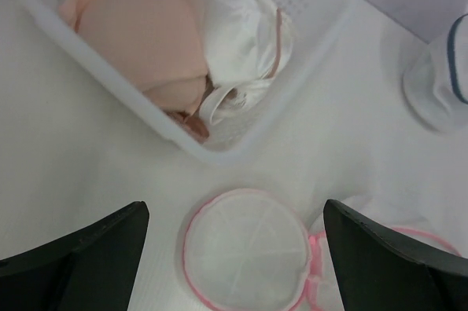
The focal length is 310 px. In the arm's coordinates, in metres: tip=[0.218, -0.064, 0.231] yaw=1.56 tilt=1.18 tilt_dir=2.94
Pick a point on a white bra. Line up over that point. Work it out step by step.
White bra: pixel (248, 42)
Going straight down, the gripper lands at: (155, 233)
Gap right in the picture ≈ 0.066 m
Gap up in the picture ≈ 0.195 m
Picture right, in the arm's axes = (cos(yaw), sin(yaw)) = (cos(1.56), sin(1.56)) = (0.011, 1.000)
Picture up, in the arm's axes = (-sin(yaw), cos(yaw)) = (-1.000, 0.011)
Move = gap right · picture right + gap up · picture up = 0.066 · (0.011, 1.000) + 0.195 · (-1.000, 0.011) = (-0.194, 0.068) m
New position = tip + move = (0.218, -0.064) + (-0.194, 0.068) = (0.024, 0.004) m
Length of the move = √((-0.194)² + 0.068²) = 0.206 m
Lined up to begin with (within 0.02 m)? 0.206 ≥ 0.02, so no
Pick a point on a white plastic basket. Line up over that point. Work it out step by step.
White plastic basket: pixel (318, 5)
Going straight down, the gripper lands at: (155, 233)
Gap right in the picture ≈ 0.198 m
Gap up in the picture ≈ 0.324 m
Picture right, in the arm's axes = (cos(yaw), sin(yaw)) = (cos(1.56), sin(1.56)) = (0.011, 1.000)
Picture up, in the arm's axes = (-sin(yaw), cos(yaw)) = (-1.000, 0.011)
Move = gap right · picture right + gap up · picture up = 0.198 · (0.011, 1.000) + 0.324 · (-1.000, 0.011) = (-0.322, 0.202) m
New position = tip + move = (0.218, -0.064) + (-0.322, 0.202) = (-0.104, 0.138) m
Length of the move = √((-0.322)² + 0.202²) = 0.380 m
Lined up to begin with (within 0.02 m)? 0.380 ≥ 0.02, so no
